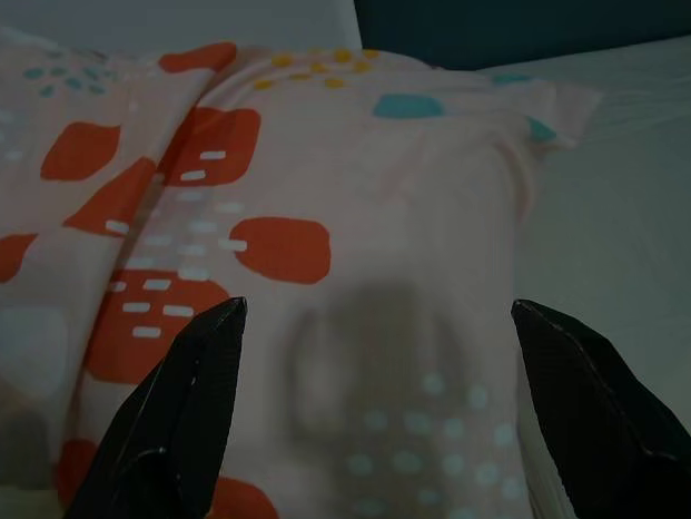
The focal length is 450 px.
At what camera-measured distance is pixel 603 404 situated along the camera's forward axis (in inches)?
2.97

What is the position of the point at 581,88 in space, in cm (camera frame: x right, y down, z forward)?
(18.4, -13.4, 35.0)

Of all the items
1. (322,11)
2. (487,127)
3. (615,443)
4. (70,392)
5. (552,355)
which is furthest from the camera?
(322,11)

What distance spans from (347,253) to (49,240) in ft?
0.541

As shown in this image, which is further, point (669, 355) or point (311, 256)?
point (669, 355)

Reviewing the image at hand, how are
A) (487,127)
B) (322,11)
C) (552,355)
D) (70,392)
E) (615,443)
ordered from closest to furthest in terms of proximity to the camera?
(615,443)
(552,355)
(70,392)
(487,127)
(322,11)

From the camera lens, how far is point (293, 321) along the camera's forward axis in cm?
24.2

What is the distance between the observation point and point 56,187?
0.964ft

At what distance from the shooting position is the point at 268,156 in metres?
0.277

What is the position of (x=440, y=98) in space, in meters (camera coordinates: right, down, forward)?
(0.067, -0.114, 0.317)

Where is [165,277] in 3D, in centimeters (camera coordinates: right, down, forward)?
(-10.2, 1.0, 25.3)

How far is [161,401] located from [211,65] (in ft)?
0.927

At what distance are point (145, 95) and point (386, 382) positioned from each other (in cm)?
23.8

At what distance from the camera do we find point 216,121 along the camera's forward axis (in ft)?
0.961

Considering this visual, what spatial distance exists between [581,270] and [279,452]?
319 millimetres

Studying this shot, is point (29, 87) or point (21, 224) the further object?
point (29, 87)

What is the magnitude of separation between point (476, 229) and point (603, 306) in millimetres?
193

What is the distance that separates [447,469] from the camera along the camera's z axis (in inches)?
9.37

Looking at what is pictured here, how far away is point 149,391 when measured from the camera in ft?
0.250

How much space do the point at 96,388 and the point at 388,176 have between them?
0.200m

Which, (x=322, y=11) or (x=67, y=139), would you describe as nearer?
(x=67, y=139)

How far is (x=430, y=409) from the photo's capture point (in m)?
0.238

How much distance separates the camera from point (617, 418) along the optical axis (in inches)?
2.84
